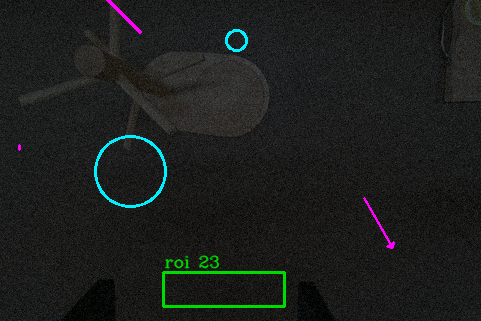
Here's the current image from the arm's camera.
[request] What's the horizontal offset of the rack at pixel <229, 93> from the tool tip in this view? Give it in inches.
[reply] right 0.5 inches
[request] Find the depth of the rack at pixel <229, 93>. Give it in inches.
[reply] roughly 20.7 inches
